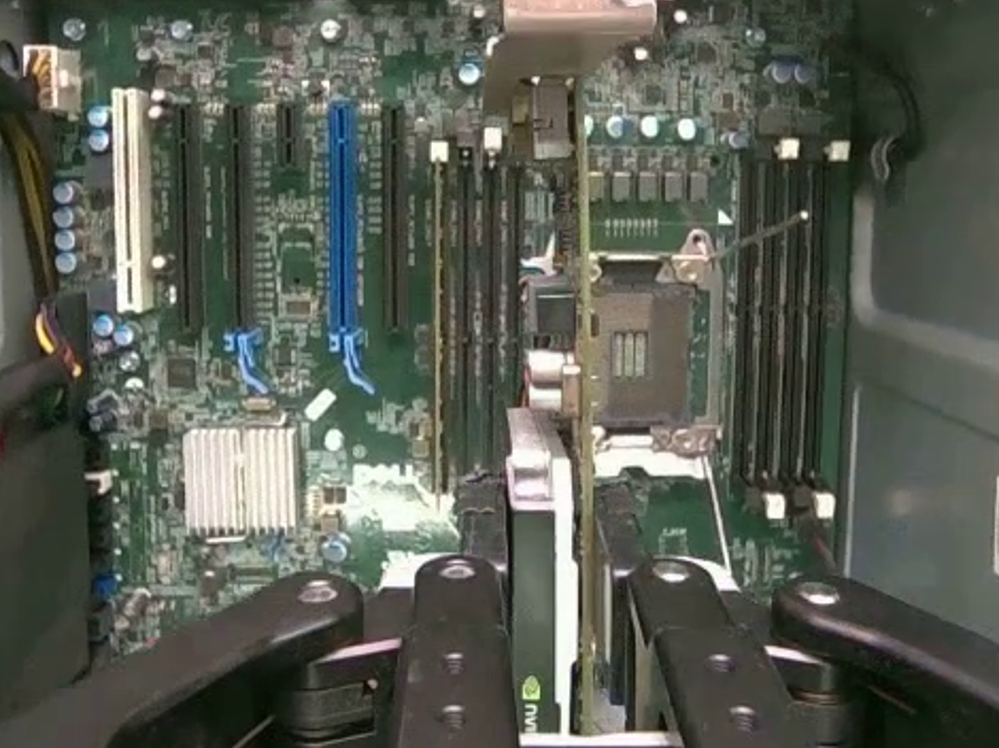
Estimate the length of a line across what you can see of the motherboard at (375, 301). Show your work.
Real size ≈ 30.9 cm
Endpoints: (91, 326), (847, 262)
Size in the image = √((847 - 91)² + (326 - 262)²) = 759 px
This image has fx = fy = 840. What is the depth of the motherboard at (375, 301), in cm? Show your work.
Distance = focal length × real size / size in the image = 840 × 30.9 / 759 = 34.2 cm
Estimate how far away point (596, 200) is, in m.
0.340
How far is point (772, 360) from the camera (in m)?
0.346
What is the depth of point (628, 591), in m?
0.109
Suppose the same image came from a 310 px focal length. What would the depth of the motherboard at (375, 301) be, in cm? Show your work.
Distance = focal length × real size / size in the image = 310 × 30.9 / 759 = 12.6 cm
